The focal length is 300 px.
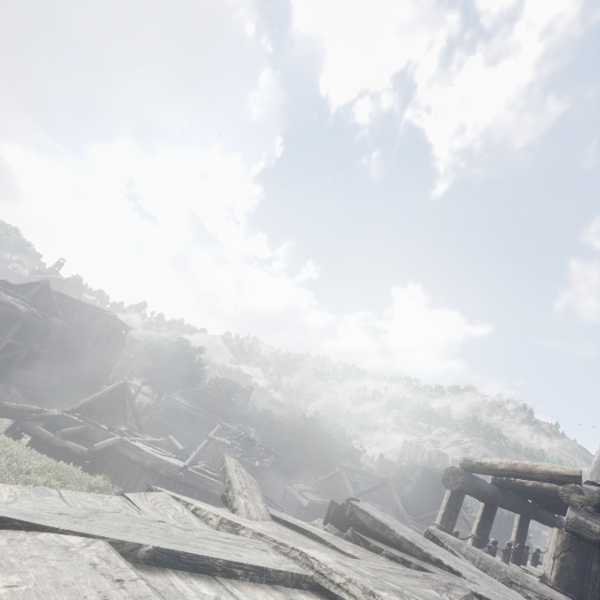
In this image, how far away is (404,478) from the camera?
143ft

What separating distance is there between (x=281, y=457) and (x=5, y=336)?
34.0 metres

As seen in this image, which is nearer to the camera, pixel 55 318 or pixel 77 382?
pixel 55 318

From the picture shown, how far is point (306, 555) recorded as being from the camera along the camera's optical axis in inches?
72.4

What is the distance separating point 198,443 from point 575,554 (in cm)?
3747

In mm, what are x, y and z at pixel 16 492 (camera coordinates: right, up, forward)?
(-1964, -1335, 2078)

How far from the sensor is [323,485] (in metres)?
27.2

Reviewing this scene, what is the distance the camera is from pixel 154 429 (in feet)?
118

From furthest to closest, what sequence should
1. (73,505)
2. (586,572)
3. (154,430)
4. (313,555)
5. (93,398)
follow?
1. (154,430)
2. (93,398)
3. (586,572)
4. (73,505)
5. (313,555)

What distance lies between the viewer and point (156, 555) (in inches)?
59.5

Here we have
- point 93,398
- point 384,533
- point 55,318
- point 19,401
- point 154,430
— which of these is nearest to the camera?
point 384,533

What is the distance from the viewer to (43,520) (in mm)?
1470

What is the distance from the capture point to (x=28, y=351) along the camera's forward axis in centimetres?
3025

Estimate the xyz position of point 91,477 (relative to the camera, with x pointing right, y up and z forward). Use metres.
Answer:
(-9.06, -7.72, 13.03)

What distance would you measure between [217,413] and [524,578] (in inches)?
1518

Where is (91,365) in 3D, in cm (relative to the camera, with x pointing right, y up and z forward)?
(-2929, -915, 4212)

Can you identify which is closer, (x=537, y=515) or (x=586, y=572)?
(x=586, y=572)

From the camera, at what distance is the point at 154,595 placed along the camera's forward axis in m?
1.01

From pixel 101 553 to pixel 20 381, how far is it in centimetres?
3599

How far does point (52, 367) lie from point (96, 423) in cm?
1630

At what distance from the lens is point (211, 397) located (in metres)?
39.0

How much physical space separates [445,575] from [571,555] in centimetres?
597

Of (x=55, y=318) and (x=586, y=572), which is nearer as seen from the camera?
(x=586, y=572)
